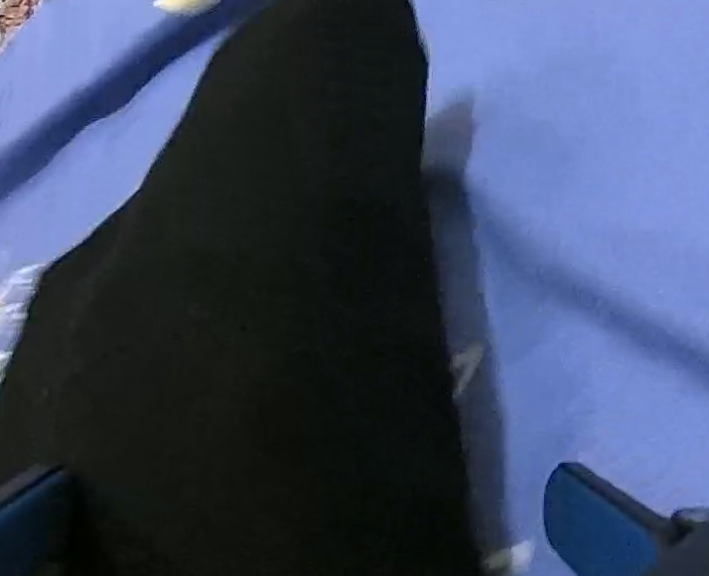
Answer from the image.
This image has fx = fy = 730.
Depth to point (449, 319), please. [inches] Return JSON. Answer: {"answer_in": 8.6}
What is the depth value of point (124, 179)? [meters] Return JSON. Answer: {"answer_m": 0.473}
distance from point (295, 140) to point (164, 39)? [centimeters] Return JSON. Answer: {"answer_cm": 41.8}
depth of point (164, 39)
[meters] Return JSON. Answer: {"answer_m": 0.534}
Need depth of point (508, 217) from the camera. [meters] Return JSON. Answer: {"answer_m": 0.224}
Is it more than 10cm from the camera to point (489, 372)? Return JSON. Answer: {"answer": true}
